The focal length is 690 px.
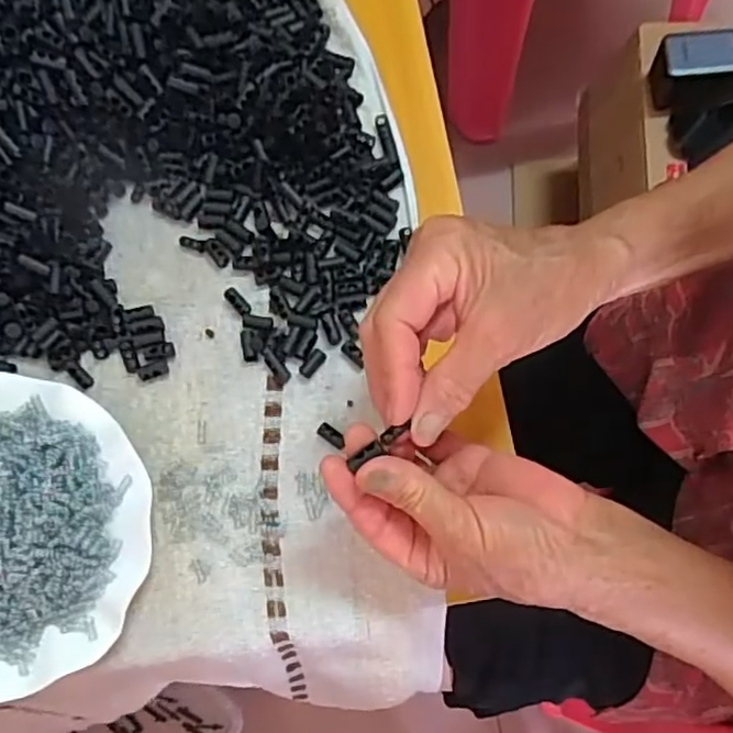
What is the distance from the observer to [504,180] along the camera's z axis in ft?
3.48

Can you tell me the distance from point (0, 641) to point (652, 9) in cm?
138.0

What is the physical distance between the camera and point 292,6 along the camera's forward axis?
1.727 feet

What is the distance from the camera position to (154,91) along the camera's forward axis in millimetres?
474

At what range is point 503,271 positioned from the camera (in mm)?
314

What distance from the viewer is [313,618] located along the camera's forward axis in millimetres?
378

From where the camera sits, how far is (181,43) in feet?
1.57

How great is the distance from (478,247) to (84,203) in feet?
0.92

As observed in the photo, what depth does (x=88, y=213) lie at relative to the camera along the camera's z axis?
47.2 centimetres

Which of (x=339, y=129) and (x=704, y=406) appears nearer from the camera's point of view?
(x=704, y=406)

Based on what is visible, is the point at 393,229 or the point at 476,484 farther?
the point at 393,229

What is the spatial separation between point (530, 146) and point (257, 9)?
648 millimetres

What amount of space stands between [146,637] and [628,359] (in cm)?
36.2

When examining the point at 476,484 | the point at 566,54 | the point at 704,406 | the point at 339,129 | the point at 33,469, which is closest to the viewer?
the point at 476,484

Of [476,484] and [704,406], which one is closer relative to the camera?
[476,484]

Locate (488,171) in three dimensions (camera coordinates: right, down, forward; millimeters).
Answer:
(179, -270, 1060)

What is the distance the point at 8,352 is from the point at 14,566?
14.4 centimetres

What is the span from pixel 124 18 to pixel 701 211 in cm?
35.6

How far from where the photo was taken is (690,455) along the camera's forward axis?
1.377 feet

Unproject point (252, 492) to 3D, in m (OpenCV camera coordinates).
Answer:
(-0.068, 0.077, 0.408)

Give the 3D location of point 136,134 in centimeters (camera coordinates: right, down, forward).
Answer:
(-14.4, -14.1, 47.7)

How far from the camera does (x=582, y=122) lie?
36.82 inches

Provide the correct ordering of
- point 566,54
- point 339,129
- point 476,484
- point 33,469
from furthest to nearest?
point 566,54 → point 339,129 → point 33,469 → point 476,484
